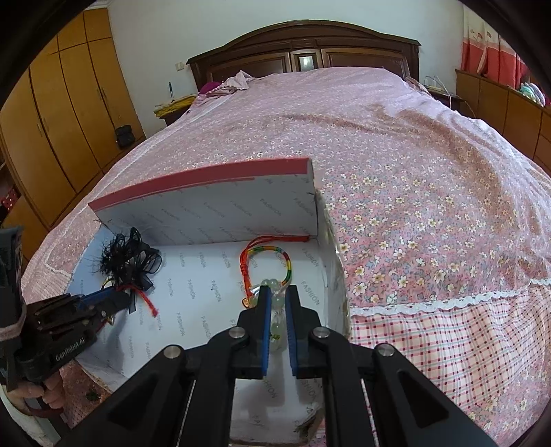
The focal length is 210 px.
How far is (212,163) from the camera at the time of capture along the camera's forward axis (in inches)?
14.58

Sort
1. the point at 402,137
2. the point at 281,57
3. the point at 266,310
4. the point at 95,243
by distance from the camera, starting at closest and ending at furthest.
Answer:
1. the point at 266,310
2. the point at 95,243
3. the point at 402,137
4. the point at 281,57

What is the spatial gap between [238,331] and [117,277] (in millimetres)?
179

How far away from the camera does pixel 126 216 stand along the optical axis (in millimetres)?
199

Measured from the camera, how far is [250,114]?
0.635 metres

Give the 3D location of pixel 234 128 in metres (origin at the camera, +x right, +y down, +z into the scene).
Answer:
(-0.110, -0.288, 0.494)

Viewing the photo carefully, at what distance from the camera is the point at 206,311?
16.0cm

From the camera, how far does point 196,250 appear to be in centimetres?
21.3

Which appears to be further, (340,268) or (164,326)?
(164,326)

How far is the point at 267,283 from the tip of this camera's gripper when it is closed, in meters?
0.038

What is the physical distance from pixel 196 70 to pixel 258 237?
6.845 feet

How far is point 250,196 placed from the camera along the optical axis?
0.162 metres

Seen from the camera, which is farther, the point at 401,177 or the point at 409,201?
the point at 401,177

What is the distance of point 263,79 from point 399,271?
60.41 inches

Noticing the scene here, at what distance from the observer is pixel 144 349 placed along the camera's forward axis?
14.0 cm

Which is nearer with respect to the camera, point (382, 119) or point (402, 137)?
point (402, 137)

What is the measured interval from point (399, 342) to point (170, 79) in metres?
2.434

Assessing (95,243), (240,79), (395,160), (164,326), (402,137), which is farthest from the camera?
(240,79)

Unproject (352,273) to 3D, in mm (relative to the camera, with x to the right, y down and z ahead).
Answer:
(62, 28, 161)

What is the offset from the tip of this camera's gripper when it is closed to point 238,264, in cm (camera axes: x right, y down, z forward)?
(-3.5, -1.3, 5.9)

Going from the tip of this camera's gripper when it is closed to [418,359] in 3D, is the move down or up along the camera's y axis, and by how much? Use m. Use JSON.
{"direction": "down", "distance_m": 0.044}

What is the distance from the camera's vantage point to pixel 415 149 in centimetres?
28.0

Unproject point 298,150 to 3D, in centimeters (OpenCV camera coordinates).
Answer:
(3.8, -15.3, 34.3)

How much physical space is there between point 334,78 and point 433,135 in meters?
1.046

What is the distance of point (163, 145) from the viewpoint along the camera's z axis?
1.969ft

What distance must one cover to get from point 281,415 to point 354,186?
24.2 cm

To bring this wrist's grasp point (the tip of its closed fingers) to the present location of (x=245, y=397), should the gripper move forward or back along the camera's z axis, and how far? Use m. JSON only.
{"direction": "back", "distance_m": 0.019}
